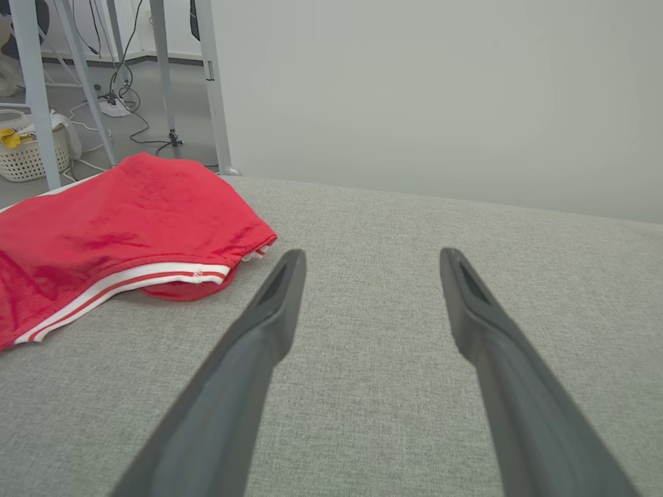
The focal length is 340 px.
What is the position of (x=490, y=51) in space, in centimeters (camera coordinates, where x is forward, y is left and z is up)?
(47.8, -24.0, 29.9)

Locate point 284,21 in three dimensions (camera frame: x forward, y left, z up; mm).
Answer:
(519, 73, 356)

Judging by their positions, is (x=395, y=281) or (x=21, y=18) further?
(x=21, y=18)

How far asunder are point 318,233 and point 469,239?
0.15 metres

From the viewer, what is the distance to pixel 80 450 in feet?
0.60

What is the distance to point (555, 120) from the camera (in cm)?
51.4

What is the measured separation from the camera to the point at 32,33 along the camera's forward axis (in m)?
0.73

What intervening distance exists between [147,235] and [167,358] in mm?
89

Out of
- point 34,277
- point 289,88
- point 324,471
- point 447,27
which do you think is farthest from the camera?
point 289,88

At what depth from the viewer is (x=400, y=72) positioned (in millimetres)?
525

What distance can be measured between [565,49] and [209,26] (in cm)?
55.7

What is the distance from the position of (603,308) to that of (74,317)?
0.41 m

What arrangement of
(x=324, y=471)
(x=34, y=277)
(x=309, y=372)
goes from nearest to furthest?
(x=324, y=471) → (x=309, y=372) → (x=34, y=277)

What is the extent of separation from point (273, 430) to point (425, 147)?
0.53 m

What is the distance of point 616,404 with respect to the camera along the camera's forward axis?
0.20 m

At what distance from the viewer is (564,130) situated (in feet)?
1.71

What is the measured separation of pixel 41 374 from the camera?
21.5 centimetres

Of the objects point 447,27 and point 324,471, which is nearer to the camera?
point 324,471

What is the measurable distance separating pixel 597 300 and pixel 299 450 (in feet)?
0.87

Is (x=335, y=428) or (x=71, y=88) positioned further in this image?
(x=71, y=88)

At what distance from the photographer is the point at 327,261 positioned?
0.30 metres

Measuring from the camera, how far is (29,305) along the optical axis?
0.24 meters

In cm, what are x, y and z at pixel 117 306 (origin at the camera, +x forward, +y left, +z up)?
(25.7, 15.6, -4.2)
